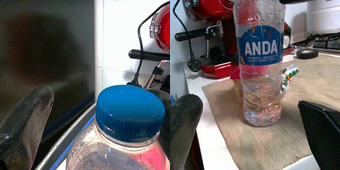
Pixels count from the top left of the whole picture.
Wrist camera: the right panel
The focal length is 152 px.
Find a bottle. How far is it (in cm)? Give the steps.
Location: (261, 63)
Edges: (239, 63), (282, 63)
Span in pixels = 282 − 239 = 43 px
Physical span ≈ 5.6 cm
Depth = focal length × physical span ÷ span in pixels = 152 × 5.6 ÷ 43 = 19.8 cm
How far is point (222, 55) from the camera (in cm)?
57.6
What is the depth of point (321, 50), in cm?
54.9
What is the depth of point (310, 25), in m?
0.649
